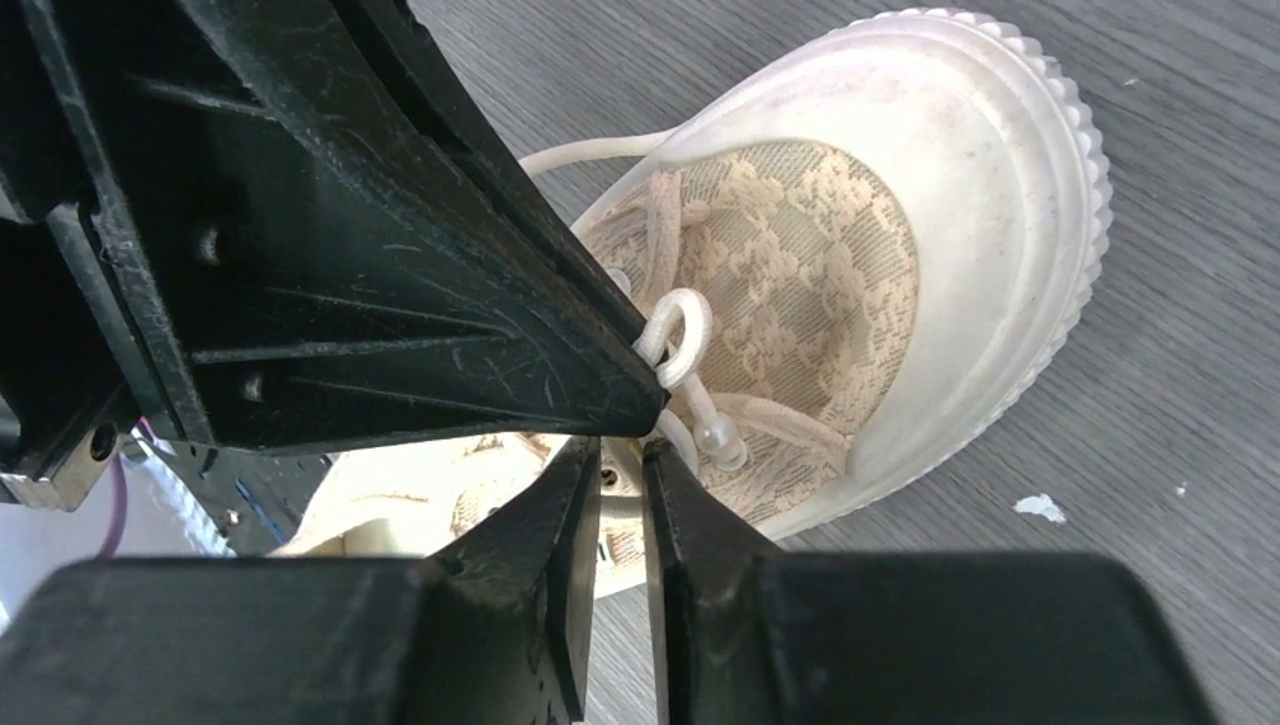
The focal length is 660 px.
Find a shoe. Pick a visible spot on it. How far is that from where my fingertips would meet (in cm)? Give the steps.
Where the fingertips would meet: at (619, 450), depth ~ 14.9 cm
Shoe: at (855, 225), depth ~ 12.2 cm
Ahead = object depth - fingertip depth = 12.2 - 14.9 = -2.7 cm
Right of the fingertips ~ 4.5 cm
Down from the fingertips ~ -4.5 cm
Total distance = sqrt(ahead**2 + right**2 + down**2) = sqrt((-2.7)**2 + 4.5**2 + (-4.5)**2) = 6.9 cm
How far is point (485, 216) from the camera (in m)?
0.098
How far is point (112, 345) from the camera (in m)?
0.090
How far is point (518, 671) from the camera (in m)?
0.057
